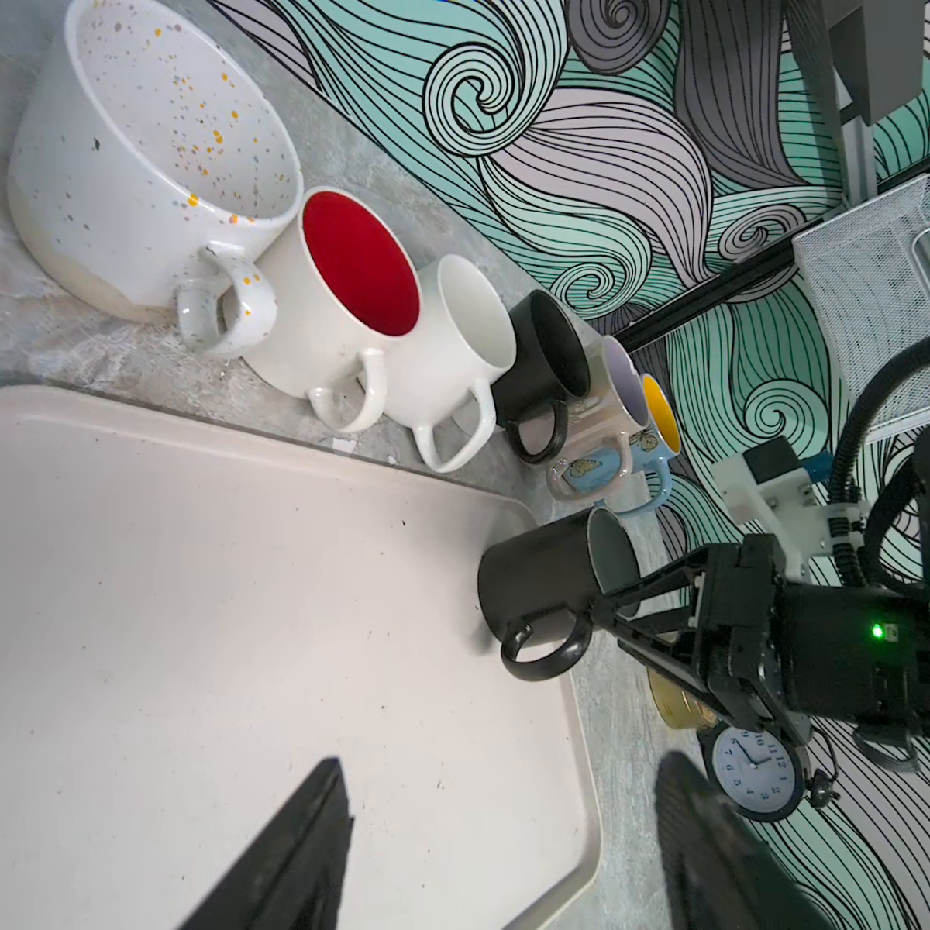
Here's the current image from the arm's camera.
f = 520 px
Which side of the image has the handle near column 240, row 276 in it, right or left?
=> left
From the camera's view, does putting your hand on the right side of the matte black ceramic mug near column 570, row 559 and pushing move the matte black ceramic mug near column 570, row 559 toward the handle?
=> yes
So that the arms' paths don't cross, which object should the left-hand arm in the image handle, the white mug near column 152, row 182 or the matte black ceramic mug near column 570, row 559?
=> the white mug
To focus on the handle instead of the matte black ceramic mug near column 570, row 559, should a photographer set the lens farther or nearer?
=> nearer
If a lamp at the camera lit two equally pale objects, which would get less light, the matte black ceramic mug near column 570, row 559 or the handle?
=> the matte black ceramic mug
